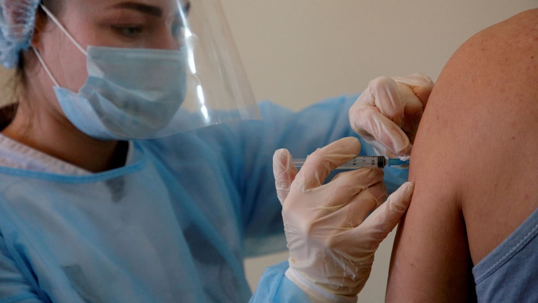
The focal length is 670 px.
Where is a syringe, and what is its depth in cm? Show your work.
Position in the image: (362, 162)
Edge pixels: (294, 163), (407, 161)
Span in the image = √((407 − 294)² + (163 − 161)²) = 113 px
Real span ≈ 9.8 cm
Distance from the camera = focal length × real span / span in the image = 670 × 9.8 / 113 = 58.1 cm
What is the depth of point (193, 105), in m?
0.614
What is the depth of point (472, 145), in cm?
44.6
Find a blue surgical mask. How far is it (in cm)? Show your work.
Position in the image: (125, 91)
Edge pixels: (59, 101), (186, 82)
Span in the image = √((186 − 59)² + (101 − 82)²) = 128 px
Real span ≈ 11.9 cm
Distance from the camera = focal length × real span / span in the image = 670 × 11.9 / 128 = 62.3 cm
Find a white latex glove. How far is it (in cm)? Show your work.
Position in the image: (334, 218)
Edge pixels: (330, 144), (339, 301)
Span in the image = √((339 − 330)² + (301 − 144)²) = 157 px
Real span ≈ 12.7 cm
Distance from the camera = focal length × real span / span in the image = 670 × 12.7 / 157 = 54.2 cm
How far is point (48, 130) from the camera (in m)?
0.657
